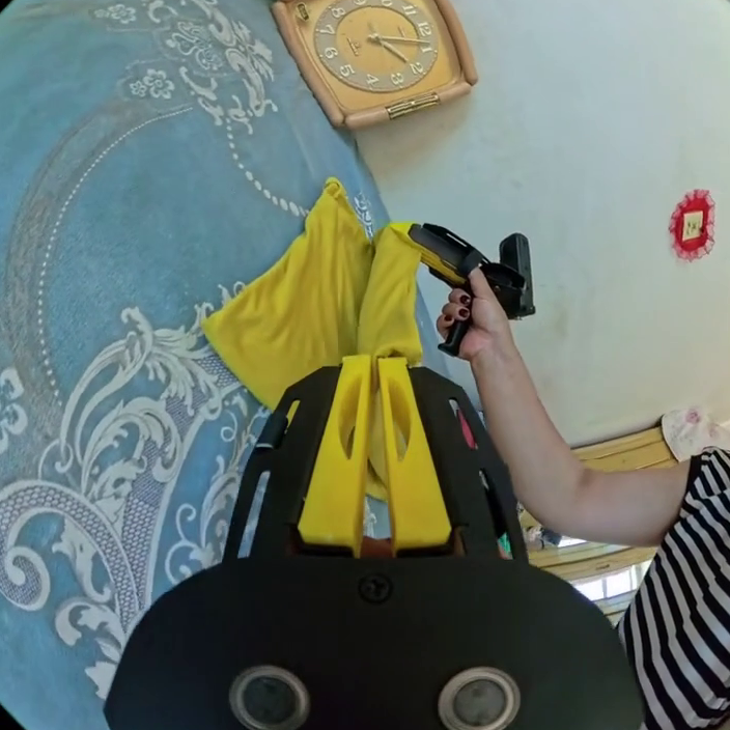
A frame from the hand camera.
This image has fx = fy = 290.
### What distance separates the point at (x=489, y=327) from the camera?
12.3 inches

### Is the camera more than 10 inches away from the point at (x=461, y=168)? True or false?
true

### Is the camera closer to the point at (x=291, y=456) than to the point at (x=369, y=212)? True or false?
true

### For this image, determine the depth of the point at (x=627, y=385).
44.0 inches

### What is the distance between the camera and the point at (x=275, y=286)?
9.7 inches

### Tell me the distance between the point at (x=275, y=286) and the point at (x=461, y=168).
26.5 inches

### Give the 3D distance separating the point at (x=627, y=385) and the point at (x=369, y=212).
59.1 inches

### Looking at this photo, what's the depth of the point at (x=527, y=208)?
26.5 inches

